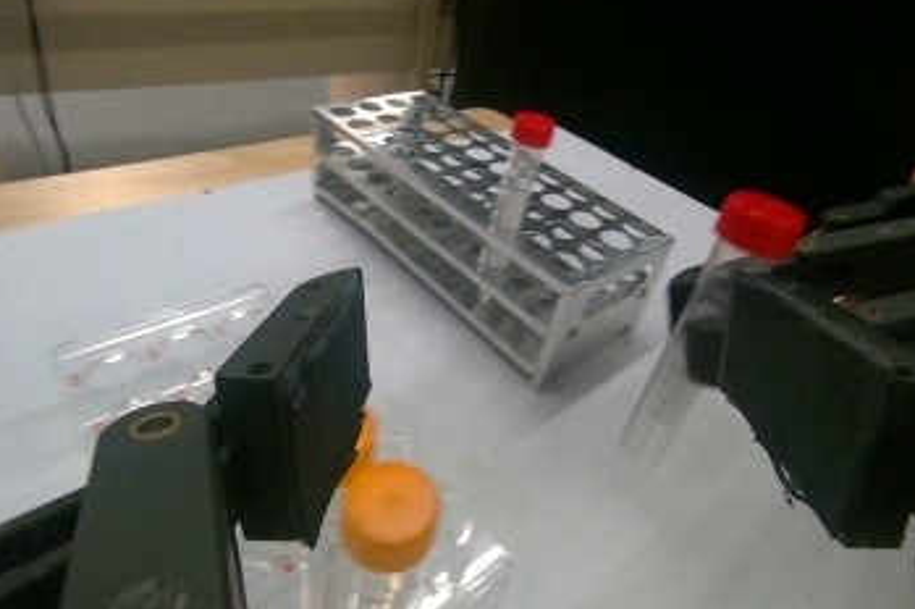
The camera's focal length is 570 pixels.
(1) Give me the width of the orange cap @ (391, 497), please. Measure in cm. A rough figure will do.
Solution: 2
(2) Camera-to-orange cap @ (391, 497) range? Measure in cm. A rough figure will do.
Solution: 12
